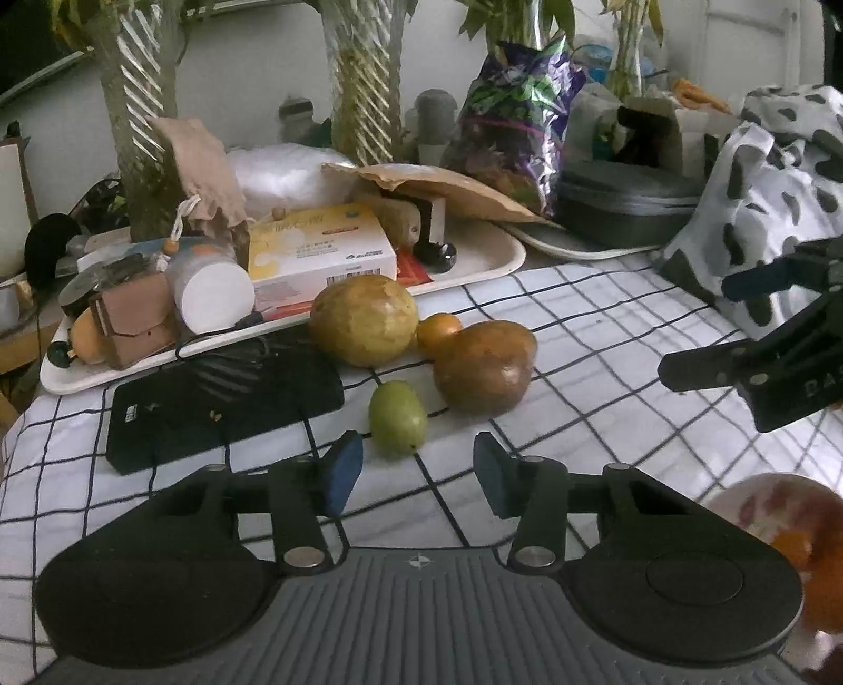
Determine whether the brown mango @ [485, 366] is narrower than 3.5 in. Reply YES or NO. YES
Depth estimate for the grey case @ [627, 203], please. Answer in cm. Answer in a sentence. Relative to the camera, the grey case @ [627, 203] sits at a depth of 31 cm.
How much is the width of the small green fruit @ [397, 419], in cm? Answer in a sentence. The breadth of the small green fruit @ [397, 419] is about 3 cm.
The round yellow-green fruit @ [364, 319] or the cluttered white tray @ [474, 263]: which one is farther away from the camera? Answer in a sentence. When the round yellow-green fruit @ [364, 319] and the cluttered white tray @ [474, 263] are compared by camera distance, the farther is the cluttered white tray.
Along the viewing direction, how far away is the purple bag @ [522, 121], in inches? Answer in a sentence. Looking through the camera, the purple bag @ [522, 121] is about 13 in away.
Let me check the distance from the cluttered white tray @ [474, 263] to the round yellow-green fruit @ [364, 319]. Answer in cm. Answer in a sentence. The actual distance between the cluttered white tray @ [474, 263] and the round yellow-green fruit @ [364, 319] is close to 16 cm.
